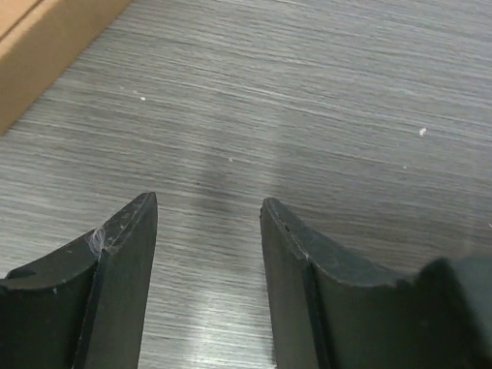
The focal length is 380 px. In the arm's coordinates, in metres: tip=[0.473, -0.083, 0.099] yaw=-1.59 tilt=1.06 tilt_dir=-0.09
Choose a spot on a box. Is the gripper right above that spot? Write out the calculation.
Box: pixel (4, 1)
Going straight down, the gripper lands at: (189, 208)
Error right in the picture ~ -0.092 m
Error up in the picture ~ 0.090 m
Picture right, in the arm's axes = (cos(yaw), sin(yaw)) = (cos(-1.59), sin(-1.59)) = (-0.019, -1.000)
Picture up, in the arm's axes = (-sin(yaw), cos(yaw)) = (1.000, -0.019)
Move = error right * picture right + error up * picture up = -0.092 * (-0.019, -1.000) + 0.090 * (1.000, -0.019) = (0.092, 0.090) m
Target = tip + move = (0.473, -0.083) + (0.092, 0.090) = (0.565, 0.007) m
Distance to move = sqrt(0.092**2 + 0.090**2) = 0.129 m
Lined up (within 0.02 m)? 0.129 >= 0.02, so no
